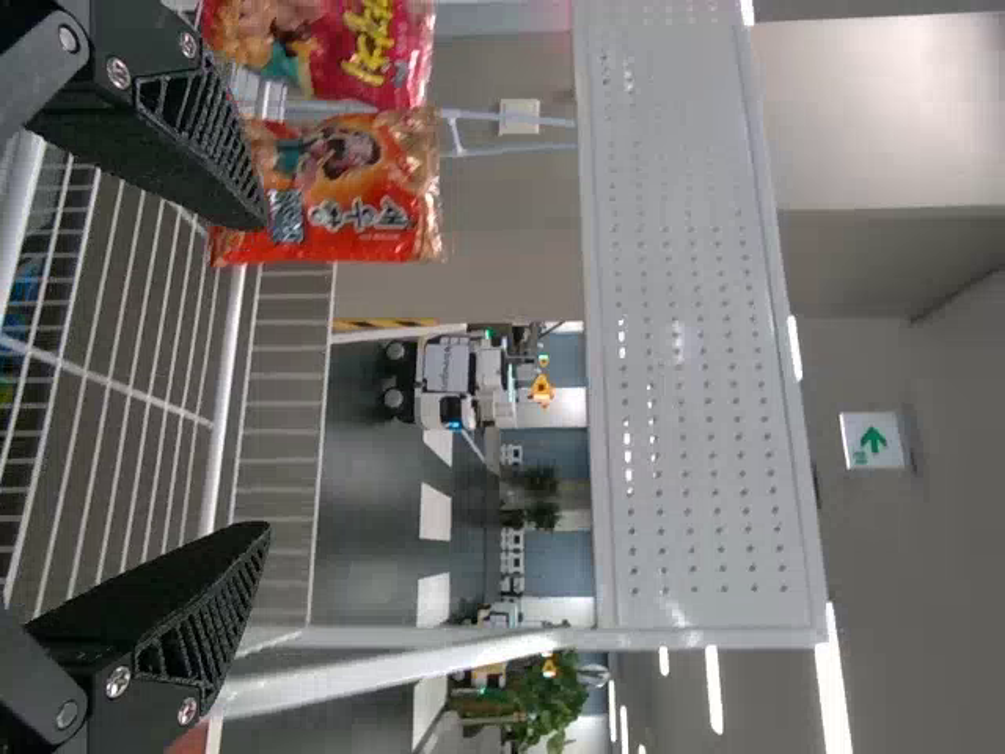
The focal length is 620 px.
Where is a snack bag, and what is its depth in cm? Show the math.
Pixel: (350, 181)
Opposite edges: (320, 123), (327, 260)
Apparent span = sqrt((327 - 320)^2 + (260 - 123)^2) = 137 px
Physical span: about 13.4 cm
Distance from the camera = focal length * physical span / apparent span = 620 * 13.4 / 137 = 60.6 cm
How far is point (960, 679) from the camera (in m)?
2.164
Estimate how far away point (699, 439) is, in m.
0.550
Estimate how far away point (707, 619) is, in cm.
50.8
